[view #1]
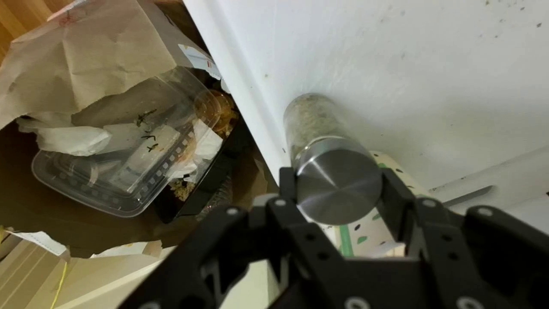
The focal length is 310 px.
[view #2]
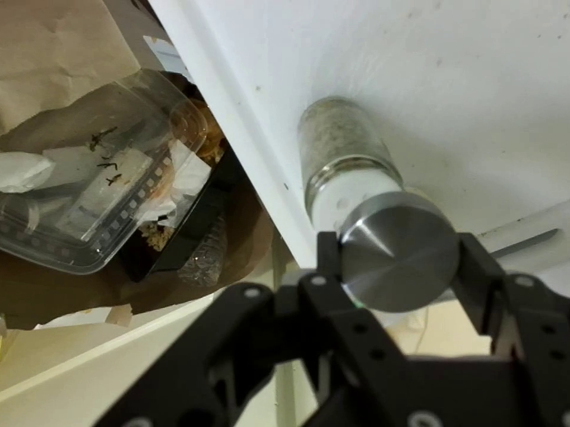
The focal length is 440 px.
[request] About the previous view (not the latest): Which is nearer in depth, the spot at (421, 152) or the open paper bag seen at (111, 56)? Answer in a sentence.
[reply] The spot at (421, 152) is nearer the lens.
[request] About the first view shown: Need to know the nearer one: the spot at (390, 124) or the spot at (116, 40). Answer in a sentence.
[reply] That would be the spot at (390, 124).
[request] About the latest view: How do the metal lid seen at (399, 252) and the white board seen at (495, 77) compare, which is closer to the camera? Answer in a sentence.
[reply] The metal lid is nearer.
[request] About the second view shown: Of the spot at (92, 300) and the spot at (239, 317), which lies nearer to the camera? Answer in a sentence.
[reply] The spot at (239, 317) is closer to the camera.
